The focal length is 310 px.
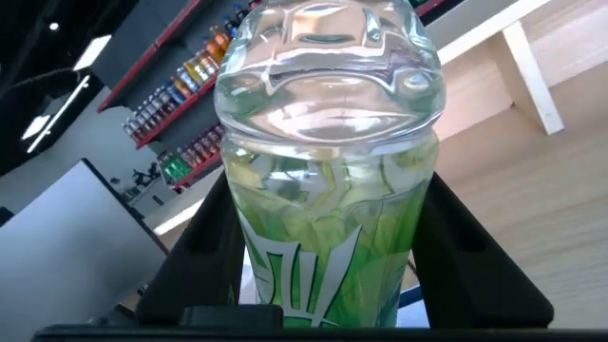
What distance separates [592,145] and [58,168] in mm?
4641

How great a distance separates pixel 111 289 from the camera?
0.730 metres

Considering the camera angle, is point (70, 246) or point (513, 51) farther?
point (70, 246)

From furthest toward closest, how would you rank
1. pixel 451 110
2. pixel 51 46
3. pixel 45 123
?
1. pixel 45 123
2. pixel 51 46
3. pixel 451 110

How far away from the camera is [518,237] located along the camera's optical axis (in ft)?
1.109

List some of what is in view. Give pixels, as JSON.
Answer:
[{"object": "bottle", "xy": [328, 191]}]

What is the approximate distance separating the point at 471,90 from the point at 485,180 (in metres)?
0.160

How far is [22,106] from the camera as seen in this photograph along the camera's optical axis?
3034 mm

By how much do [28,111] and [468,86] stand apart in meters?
4.068

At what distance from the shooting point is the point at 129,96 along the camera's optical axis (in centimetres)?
190.7

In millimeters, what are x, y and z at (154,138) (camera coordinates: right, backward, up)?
(-965, -2007, 204)

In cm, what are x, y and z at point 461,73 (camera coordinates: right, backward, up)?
(24.7, -48.7, 15.1)

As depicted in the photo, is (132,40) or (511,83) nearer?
(511,83)

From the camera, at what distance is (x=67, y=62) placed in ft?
10.184

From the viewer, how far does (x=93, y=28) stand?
9.702 ft

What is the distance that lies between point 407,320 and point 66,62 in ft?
12.930

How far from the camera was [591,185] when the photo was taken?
0.328 meters

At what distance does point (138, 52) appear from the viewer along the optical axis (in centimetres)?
176.8
